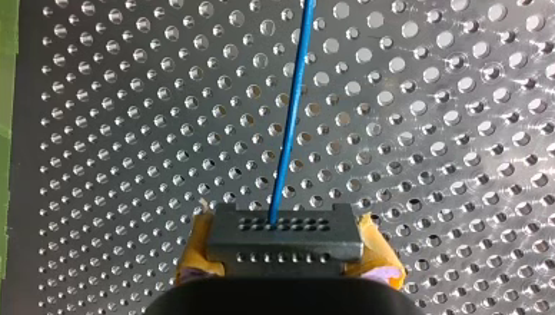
Estimate how far point 266,98 lies from point 434,132 in the physical scene.
10.5cm.
Estimate how far point 525,59 lies from point 25,278 in the physical scene.
42.6cm.
Estimate how far point 349,19 lies from point 479,76 in the physical scene.
8.0cm.
Please report the distance between the lens and point 525,59.
23.6cm.
What is the distance between the camera and point 479,76?
24.5cm.
